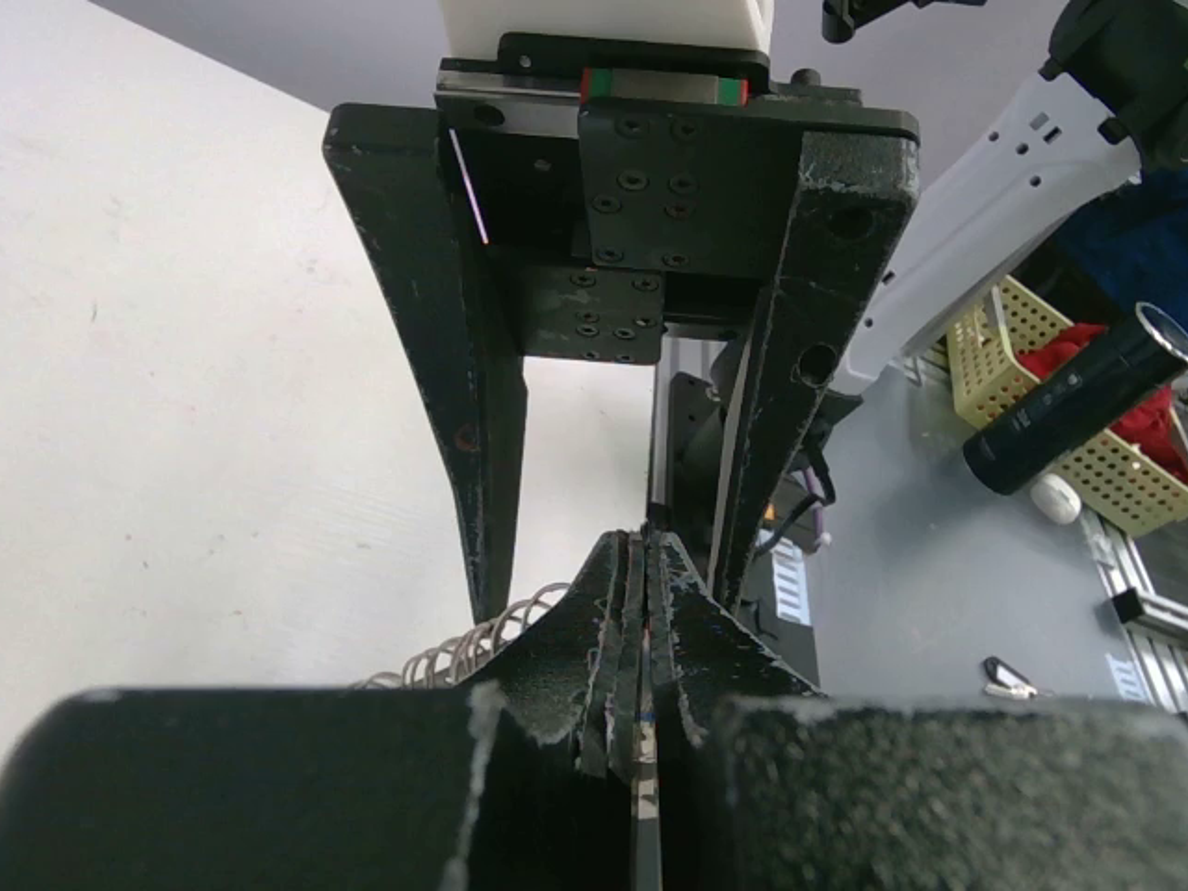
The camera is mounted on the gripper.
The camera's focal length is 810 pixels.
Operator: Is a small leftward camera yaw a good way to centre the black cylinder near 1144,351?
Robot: no
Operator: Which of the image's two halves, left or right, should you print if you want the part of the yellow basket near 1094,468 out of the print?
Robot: left
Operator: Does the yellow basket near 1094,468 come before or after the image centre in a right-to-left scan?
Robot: before
